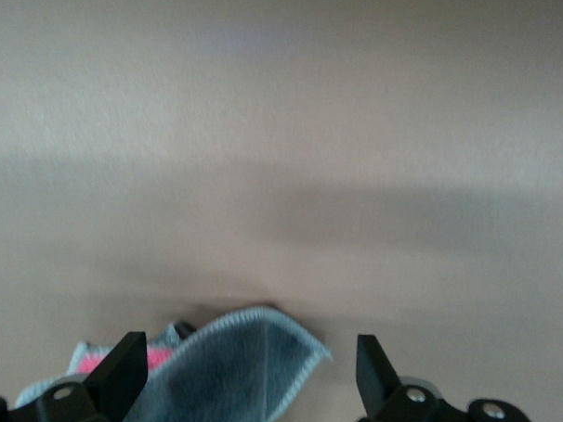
From where this photo was taken, how far away is pixel (495, 261)? No need to be exact.
I'd say 0.19 m.
Estimate, in the real 3D scene, the distance from the towel @ (231, 377) to pixel (500, 174). No need to be exact.
Looks like 0.17 m.
Please determine how far apart pixel (340, 215) and pixel (322, 206) are. No need to be exact.
Approximately 0.01 m.
How far are pixel (495, 261) and pixel (353, 71) from each other? No need to be exact.
About 0.12 m apart.
Which is closest to the camera between pixel (61, 416) and the towel @ (231, 377)?
Pixel (61, 416) is nearer the lens.
Tell me how far into the scene pixel (500, 174) sits, measured from the camera. No need to be exact.
Somewhere near 0.18 m.
Depth of pixel (340, 215) from the viewer? No need to be exact.
0.19 m or so.
Estimate depth: pixel (322, 206). No need to be exact.
Maybe 0.18 m.
